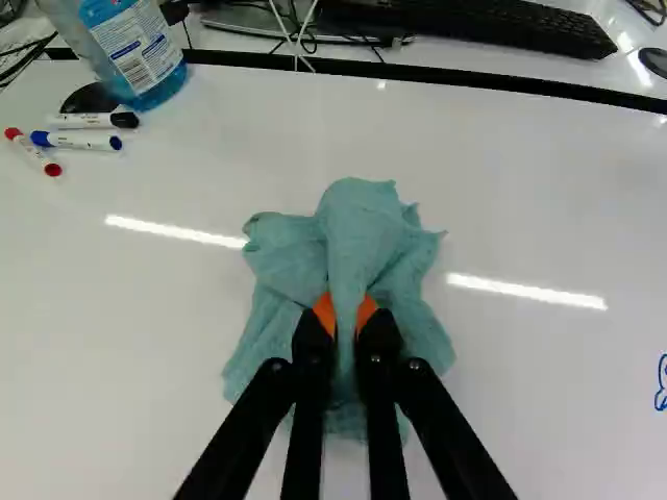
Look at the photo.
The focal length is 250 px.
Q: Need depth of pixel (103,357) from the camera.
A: 20.2 centimeters.
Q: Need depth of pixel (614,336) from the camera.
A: 20.8 centimeters.
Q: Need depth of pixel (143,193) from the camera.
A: 27.0 centimeters.
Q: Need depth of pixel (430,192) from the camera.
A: 26.9 centimeters.
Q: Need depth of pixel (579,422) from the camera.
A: 18.4 centimeters.
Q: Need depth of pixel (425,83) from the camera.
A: 34.0 centimeters.
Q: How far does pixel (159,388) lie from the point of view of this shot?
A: 19.4 centimeters.
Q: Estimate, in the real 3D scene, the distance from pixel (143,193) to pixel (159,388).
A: 20.4 centimeters.
